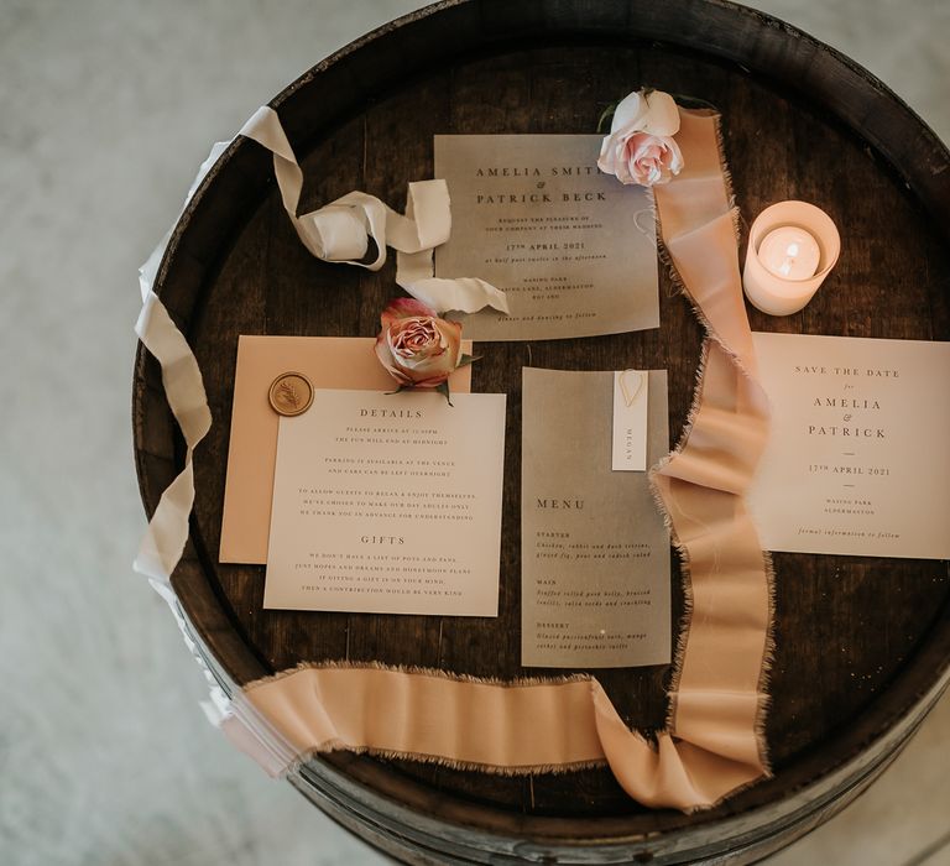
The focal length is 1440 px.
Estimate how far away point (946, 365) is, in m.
0.93
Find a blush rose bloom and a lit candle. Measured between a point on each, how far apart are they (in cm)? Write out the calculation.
Blush rose bloom: pixel (643, 140), depth ~ 93.6 cm
Lit candle: pixel (788, 256), depth ~ 93.1 cm
Offset in the image plane ~ 12.0 cm
Depth offset = 93.6 - 93.1 = 0.5 cm
Total distance = sqrt(offset in the image plane**2 + depth offset**2) = sqrt(12.0**2 + 0.5**2) = 12.0 cm
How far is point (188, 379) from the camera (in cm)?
92.4
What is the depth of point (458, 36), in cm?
96.8
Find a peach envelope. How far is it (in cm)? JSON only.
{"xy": [264, 422], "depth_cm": 93.3}
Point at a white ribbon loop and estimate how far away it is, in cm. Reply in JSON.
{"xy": [377, 224], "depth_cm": 94.8}
